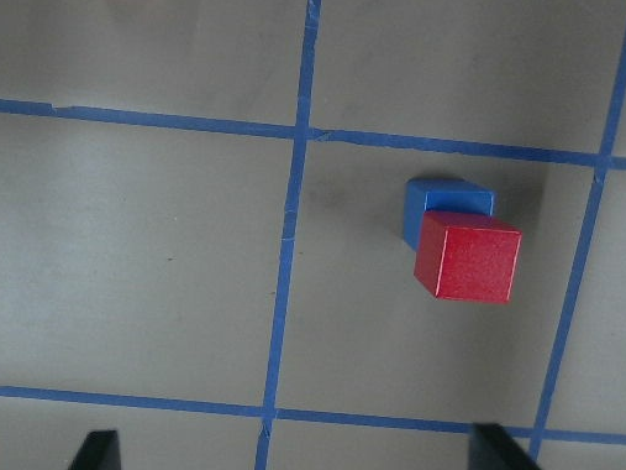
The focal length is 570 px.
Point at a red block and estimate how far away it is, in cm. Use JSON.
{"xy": [466, 256], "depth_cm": 36.2}
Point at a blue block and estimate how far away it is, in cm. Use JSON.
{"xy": [425, 194], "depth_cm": 40.2}
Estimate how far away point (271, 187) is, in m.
0.45
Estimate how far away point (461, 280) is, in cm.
36.5
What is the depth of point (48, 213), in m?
0.45
